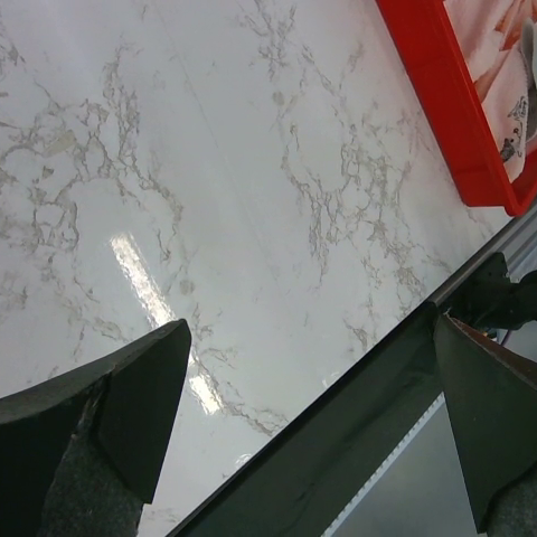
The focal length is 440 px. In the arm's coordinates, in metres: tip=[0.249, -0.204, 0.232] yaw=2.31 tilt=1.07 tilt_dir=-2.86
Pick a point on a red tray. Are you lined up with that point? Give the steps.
Red tray: at (417, 22)
Going straight down, the gripper lands at: (124, 302)
Gap right in the image ≈ 0.281 m
Gap up in the image ≈ 0.292 m
Image right, in the arm's axes = (cos(yaw), sin(yaw)) = (cos(2.31), sin(2.31)) = (-0.674, 0.739)
Image up, in the arm's axes = (-sin(yaw), cos(yaw)) = (-0.739, -0.674)
Move = gap right * image right + gap up * image up = 0.281 * (-0.674, 0.739) + 0.292 * (-0.739, -0.674) = (-0.405, 0.011) m
Target = tip + move = (0.249, -0.204) + (-0.405, 0.011) = (-0.156, -0.193) m
Distance to move = sqrt((-0.405)^2 + 0.011^2) = 0.405 m
Lined up (within 0.02 m)? 0.405 >= 0.02, so no
